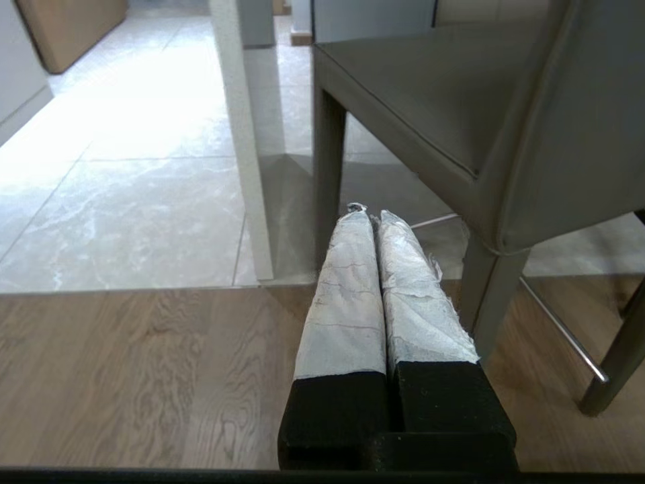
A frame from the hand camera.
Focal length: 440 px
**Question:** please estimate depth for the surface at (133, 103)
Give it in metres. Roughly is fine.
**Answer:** Around 1.84 metres.

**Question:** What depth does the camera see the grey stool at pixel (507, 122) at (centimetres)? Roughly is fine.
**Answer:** I'd estimate 30 centimetres.

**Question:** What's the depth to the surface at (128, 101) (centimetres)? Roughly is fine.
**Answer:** Estimated at 185 centimetres.

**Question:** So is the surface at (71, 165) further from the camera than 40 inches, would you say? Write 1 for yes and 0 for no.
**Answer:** 1

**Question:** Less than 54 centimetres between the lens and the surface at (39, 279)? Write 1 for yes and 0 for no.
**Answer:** 0

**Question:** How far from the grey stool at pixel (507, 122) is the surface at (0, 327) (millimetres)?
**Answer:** It comes to 1118 millimetres.

